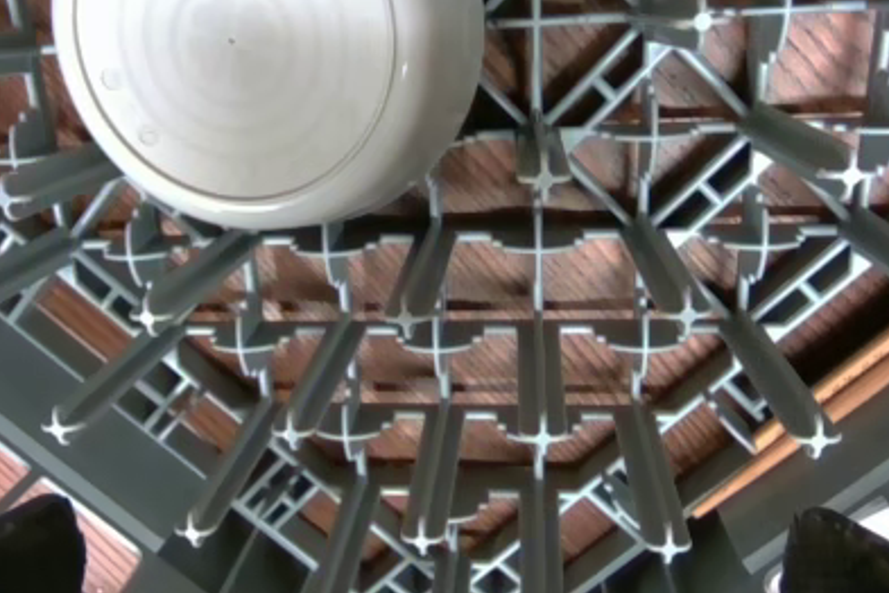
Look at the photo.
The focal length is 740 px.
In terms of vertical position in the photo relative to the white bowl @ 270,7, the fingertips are further down.
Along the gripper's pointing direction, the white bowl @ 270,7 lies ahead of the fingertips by 4 inches.
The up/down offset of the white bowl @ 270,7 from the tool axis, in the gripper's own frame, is 2 inches up.
